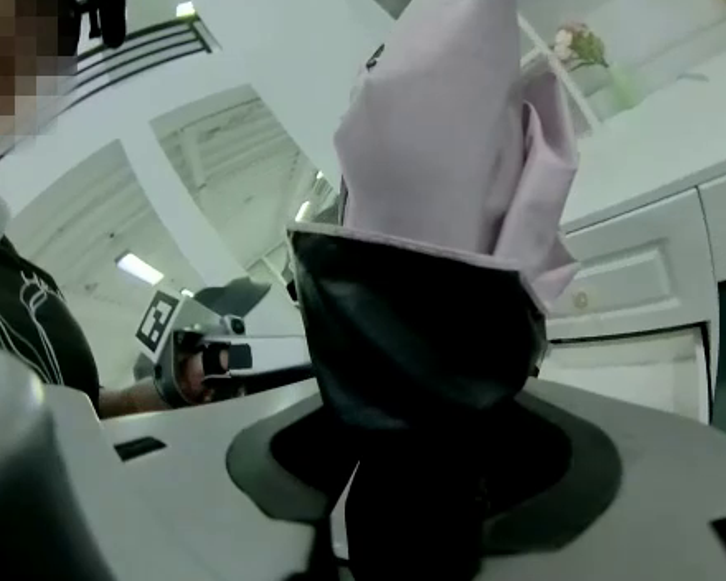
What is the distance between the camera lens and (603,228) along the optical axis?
216 millimetres

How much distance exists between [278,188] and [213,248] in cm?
266.9

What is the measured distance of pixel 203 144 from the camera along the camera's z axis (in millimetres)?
1940

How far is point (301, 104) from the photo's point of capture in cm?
133.1

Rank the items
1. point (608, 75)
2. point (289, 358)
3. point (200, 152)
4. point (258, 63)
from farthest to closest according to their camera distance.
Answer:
point (200, 152) → point (258, 63) → point (608, 75) → point (289, 358)

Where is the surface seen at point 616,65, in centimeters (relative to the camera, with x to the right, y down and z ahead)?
(63.4, -57.0, 26.3)

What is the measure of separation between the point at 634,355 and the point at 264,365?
669 millimetres

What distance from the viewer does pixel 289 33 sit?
994 mm

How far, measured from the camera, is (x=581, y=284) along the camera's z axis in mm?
292

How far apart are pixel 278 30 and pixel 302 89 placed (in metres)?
0.43

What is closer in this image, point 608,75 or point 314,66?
point 608,75

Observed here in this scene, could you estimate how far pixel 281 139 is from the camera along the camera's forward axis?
263.2 cm

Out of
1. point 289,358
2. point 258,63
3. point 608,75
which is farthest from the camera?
point 258,63

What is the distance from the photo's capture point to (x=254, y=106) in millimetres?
1868

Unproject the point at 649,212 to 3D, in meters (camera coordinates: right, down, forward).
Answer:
(0.325, -0.076, 0.159)

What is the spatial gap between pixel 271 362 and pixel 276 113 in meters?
2.00

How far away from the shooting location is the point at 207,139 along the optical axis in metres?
1.93

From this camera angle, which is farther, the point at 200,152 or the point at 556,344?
the point at 200,152

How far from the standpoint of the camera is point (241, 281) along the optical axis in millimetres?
752

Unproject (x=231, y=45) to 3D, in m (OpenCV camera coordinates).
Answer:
(-1.199, -1.873, 1.384)

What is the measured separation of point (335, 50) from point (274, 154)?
215.0cm

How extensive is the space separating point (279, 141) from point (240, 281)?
263.2 centimetres

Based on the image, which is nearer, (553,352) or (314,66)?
(553,352)
